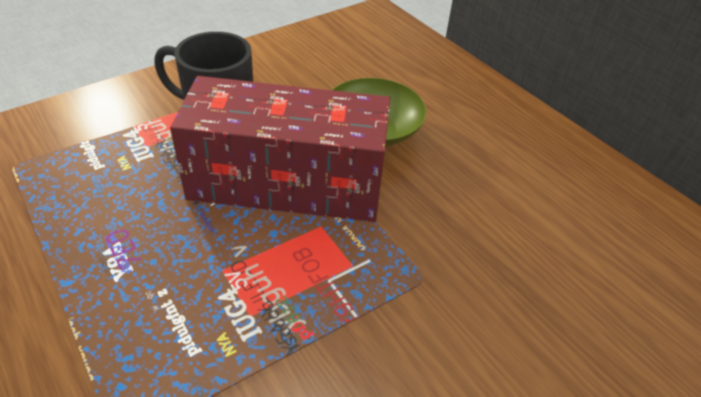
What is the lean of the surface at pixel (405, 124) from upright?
56 deg
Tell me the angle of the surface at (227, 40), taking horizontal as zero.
90 deg
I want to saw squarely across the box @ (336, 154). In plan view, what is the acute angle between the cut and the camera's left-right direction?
87 deg
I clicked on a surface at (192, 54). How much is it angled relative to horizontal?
89 deg
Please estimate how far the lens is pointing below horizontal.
45 deg
